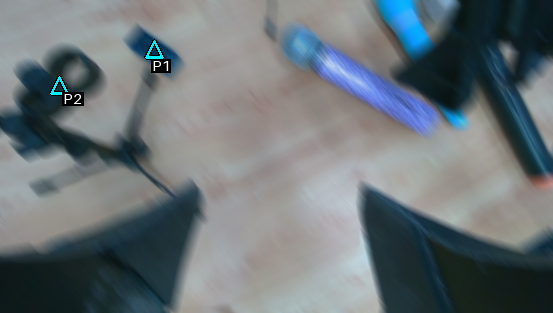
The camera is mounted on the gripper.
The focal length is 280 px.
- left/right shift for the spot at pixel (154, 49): left 176mm
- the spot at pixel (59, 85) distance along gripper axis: 82mm
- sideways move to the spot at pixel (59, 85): left 155mm
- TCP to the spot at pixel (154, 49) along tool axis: 283mm
